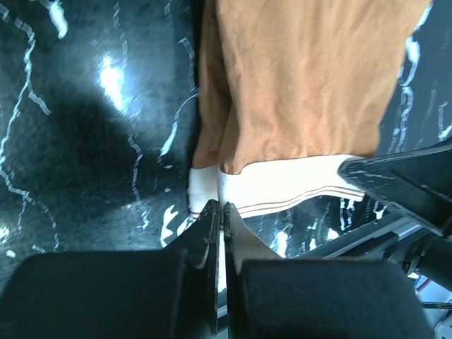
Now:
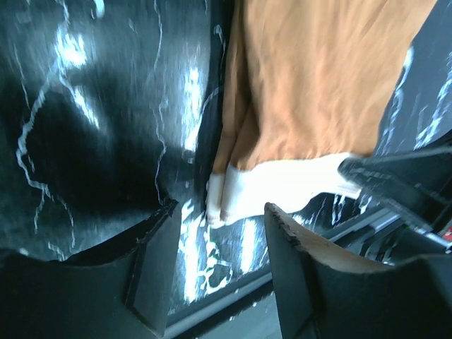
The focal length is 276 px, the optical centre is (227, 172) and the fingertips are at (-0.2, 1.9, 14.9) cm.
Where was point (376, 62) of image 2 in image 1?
[371, 58]
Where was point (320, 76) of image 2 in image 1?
[305, 72]
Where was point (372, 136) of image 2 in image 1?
[372, 135]
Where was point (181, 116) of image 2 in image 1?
[154, 124]
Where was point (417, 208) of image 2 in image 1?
[425, 211]
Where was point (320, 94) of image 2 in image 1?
[306, 90]
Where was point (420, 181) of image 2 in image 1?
[428, 181]
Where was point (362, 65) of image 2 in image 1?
[356, 61]
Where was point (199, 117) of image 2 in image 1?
[174, 124]
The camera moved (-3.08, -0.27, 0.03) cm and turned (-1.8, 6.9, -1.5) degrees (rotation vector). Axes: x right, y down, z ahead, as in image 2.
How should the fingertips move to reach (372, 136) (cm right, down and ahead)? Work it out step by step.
Match in image 1: (372, 135)
Lens distortion: small
Corrected for the turn = (372, 135) rotated by (1.8, -6.9, 1.5) degrees = (333, 132)
Disparity in x = 333 - 372 = -39 px
Pixels from centre = 333 - 227 = 106 px
Depth = (focal length * move right - pixels from centre * move ahead) / disparity = (276 * (-3.08) - 106 * 0.03) / (-39) = (-850.08 - 3.18) / (-39) = -853.26 / (-39) = 21.9 cm
Right of the camera = (x - centre x) * depth / focal length = (372 - 227) * 21.9 / 276 = 11.5 cm
Down from the camera = (y - centre y) * depth / focal length = (136 - 172) * 21.9 / 276 = -2.9 cm
From the fingertips = (right, down, depth) - fingertips = (11.5, -2.9, 21.9) - (-0.2, 1.9, 14.9) = (11.7, -4.8, 7.0) cm
Between the fingers? no
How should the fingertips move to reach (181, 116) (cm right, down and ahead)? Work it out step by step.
Match in image 1: (154, 124)
Lens distortion: small
Corrected for the turn = (154, 124) rotated by (1.8, -6.9, 1.5) degrees = (118, 110)
Disparity in x = 118 - 181 = -63 px
Pixels from centre = 118 - 227 = -109 px
Depth = (focal length * move right - pixels from centre * move ahead) / disparity = (276 * (-3.08) - (-109) * 0.03) / (-63) = (-850.08 - (-3.27)) / (-63) = -846.81 / (-63) = 13.4 cm
Right of the camera = (x - centre x) * depth / focal length = (181 - 227) * 13.4 / 276 = -2.2 cm
Down from the camera = (y - centre y) * depth / focal length = (116 - 172) * 13.4 / 276 = -2.7 cm
From the fingertips = (right, down, depth) - fingertips = (-2.2, -2.7, 13.4) - (-0.2, 1.9, 14.9) = (-2.0, -4.6, -1.5) cm
Between the fingers? no
